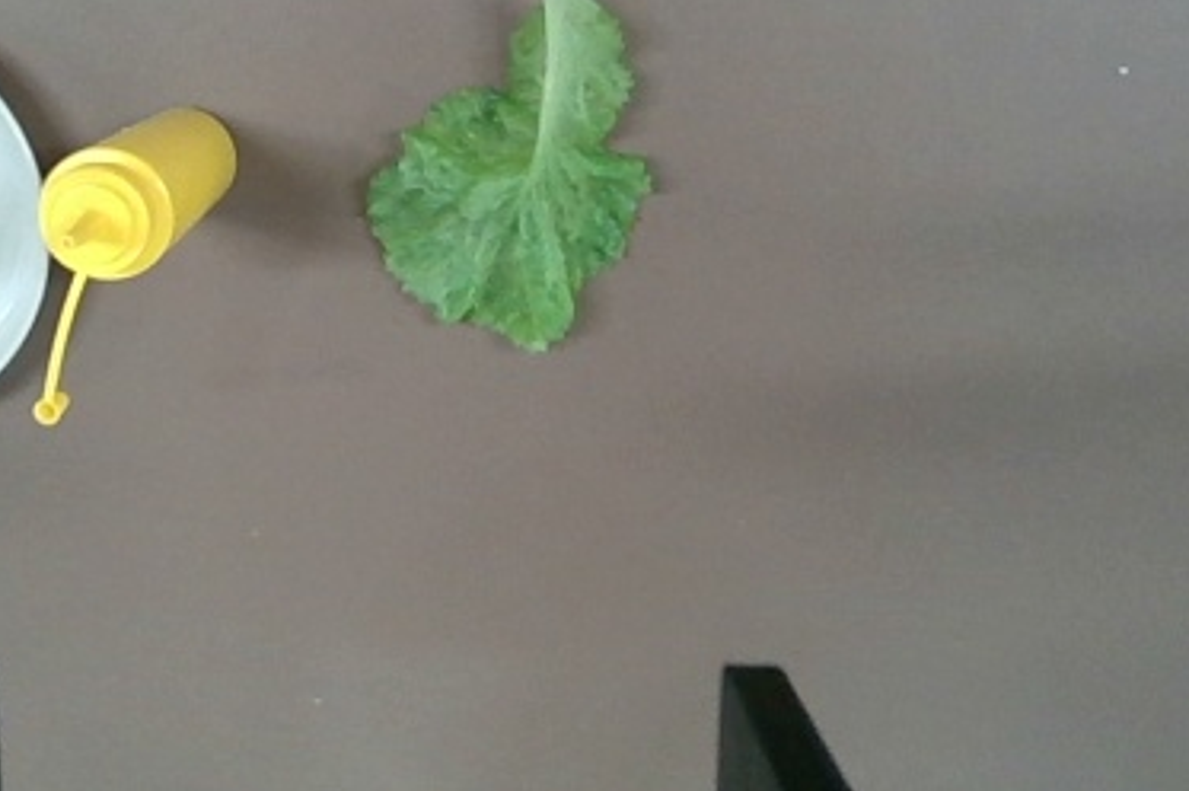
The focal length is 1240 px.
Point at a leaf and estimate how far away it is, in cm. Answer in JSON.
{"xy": [502, 205], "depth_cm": 54.7}
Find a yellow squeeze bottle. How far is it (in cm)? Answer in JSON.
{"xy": [129, 192], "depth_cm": 41.9}
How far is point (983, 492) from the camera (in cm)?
59.1
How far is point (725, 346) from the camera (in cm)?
57.9
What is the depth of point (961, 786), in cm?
62.7
